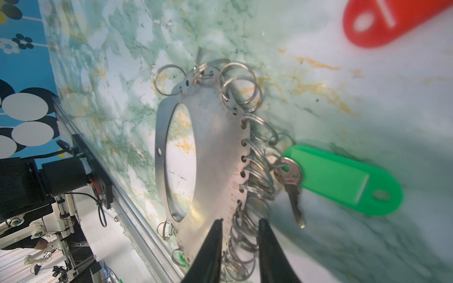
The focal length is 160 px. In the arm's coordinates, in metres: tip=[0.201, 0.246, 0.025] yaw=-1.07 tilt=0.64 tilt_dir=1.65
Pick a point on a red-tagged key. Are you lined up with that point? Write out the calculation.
Red-tagged key: pixel (376, 21)
Spot straight below the gripper: (252, 210)
Offset right in the image ≈ 0.052 m
Offset up in the image ≈ 0.095 m
Image right, in the arm's axes = (cos(yaw), sin(yaw)) = (cos(-1.07), sin(-1.07)) = (0.480, -0.877)
Image up, in the arm's axes = (-sin(yaw), cos(yaw)) = (0.877, 0.480)
Move = offset right × image right + offset up × image up = 0.052 × (0.480, -0.877) + 0.095 × (0.877, 0.480) = (0.108, 0.000) m
Target = tip + move = (0.201, 0.246) + (0.108, 0.000) = (0.309, 0.246) m
Length of the move = √(0.108² + 0.000²) = 0.108 m
Lined up (within 0.02 m)? 0.108 ≥ 0.02, so no
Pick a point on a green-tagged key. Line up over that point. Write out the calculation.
Green-tagged key: pixel (353, 183)
Spot straight below the gripper: (252, 210)
Offset right in the image ≈ 0.052 m
Offset up in the image ≈ 0.037 m
Image right, in the arm's axes = (cos(yaw), sin(yaw)) = (cos(-1.07), sin(-1.07)) = (0.480, -0.877)
Image up, in the arm's axes = (-sin(yaw), cos(yaw)) = (0.877, 0.480)
Move = offset right × image right + offset up × image up = 0.052 × (0.480, -0.877) + 0.037 × (0.877, 0.480) = (0.057, -0.028) m
Target = tip + move = (0.201, 0.246) + (0.057, -0.028) = (0.258, 0.218) m
Length of the move = √(0.057² + (-0.028)²) = 0.064 m
Lined up before moving (within 0.02 m)? 0.064 ≥ 0.02, so no
